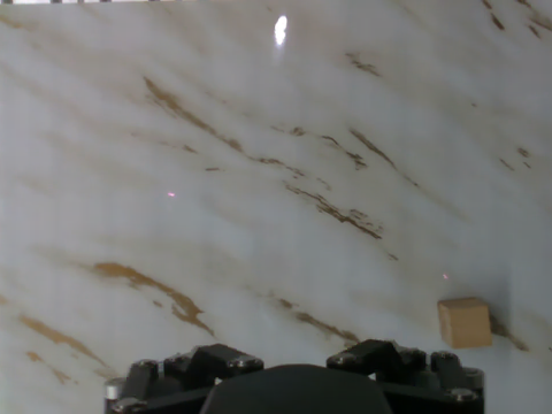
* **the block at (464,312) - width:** 3.6cm.
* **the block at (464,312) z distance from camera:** 38.8cm.
